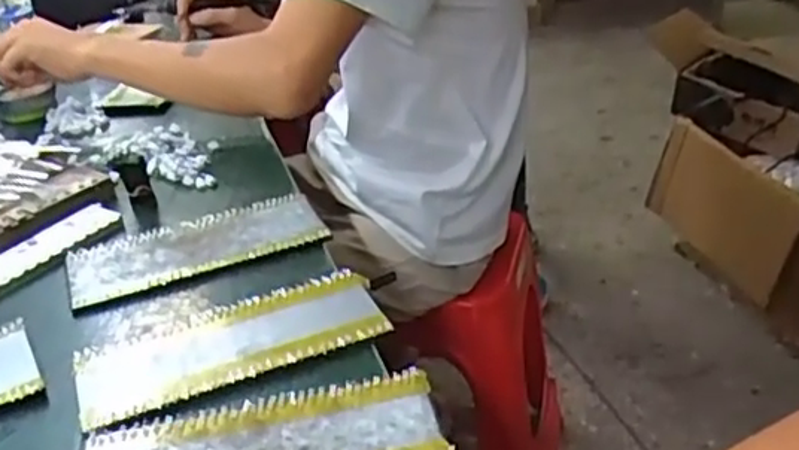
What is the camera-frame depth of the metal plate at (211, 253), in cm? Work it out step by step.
Edge pixels: (68, 282), (313, 212)
Actual span parallel to the image plane ~ 20.4 cm
Span in pixels = sqrt((313 - 68)**2 + (282 - 212)**2) = 255 px
Focal length ~ 850 px
Distance = focal length * actual span / span in pixels = 850 * 20.4 / 255 = 68.0 cm
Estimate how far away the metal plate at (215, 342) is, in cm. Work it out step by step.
Edge pixels: (76, 397), (371, 298)
Actual span parallel to the image plane ~ 20.6 cm
Span in pixels = sqrt((371 - 76)**2 + (397 - 298)**2) = 311 px
Distance = focal length * actual span / span in pixels = 850 * 20.6 / 311 = 56.3 cm
